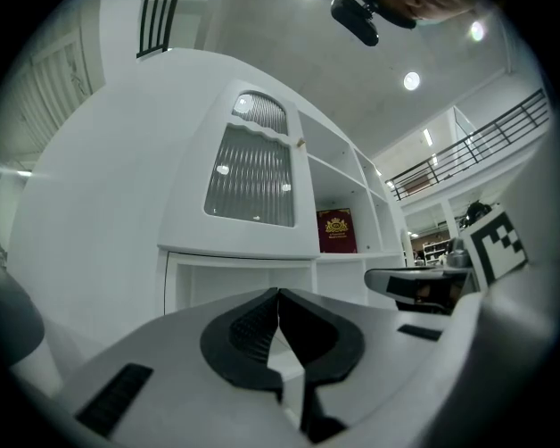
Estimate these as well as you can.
**Need the camera-distance difference: the spot at [367, 226] minus the spot at [325, 311]. I need it in millimeters. Roughly is fine.**
485 millimeters

**What distance is the spot at [337, 292] from the camera at (millimeters)? Roughly is fine.**
623 millimeters

**Give the depth of the spot at [267, 274] relative to the camera. I need it in millimeters. Roughly is fine.**
467 millimeters

**What's the camera depth reading for the spot at [363, 162] (millimeters)? Roughly is fine.**
798 millimeters

**The spot at [364, 149] and the spot at [376, 184]: which one is nearer to the camera?**
the spot at [376, 184]

**How far are the spot at [325, 311] and the spot at [364, 149] from each other (millimeters)? Roughly is fine.**
6714 millimeters

